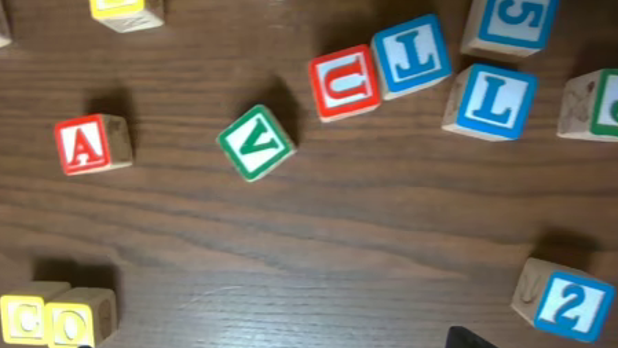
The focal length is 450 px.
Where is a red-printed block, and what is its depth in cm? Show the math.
Position in the image: (342, 70)
Edge pixels: (314, 91), (376, 75)
Span in pixels = √((376 - 314)² + (91 - 75)²) = 64 px
Real span ≈ 3.1 cm
Depth = focal length × real span / span in pixels = 450 × 3.1 / 64 = 21.8 cm
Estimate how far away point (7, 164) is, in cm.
28.8
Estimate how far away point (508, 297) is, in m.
0.25
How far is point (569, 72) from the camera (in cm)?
22.8
